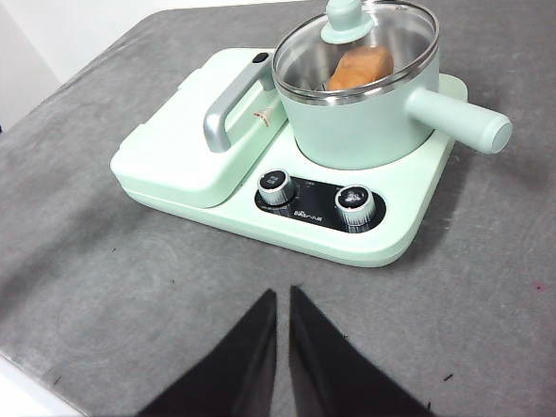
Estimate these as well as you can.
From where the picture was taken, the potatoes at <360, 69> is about 37.9 centimetres away.
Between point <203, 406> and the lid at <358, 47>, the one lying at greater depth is the lid at <358, 47>.
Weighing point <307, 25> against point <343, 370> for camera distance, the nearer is point <343, 370>.
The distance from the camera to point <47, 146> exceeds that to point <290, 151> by 29.1 centimetres.
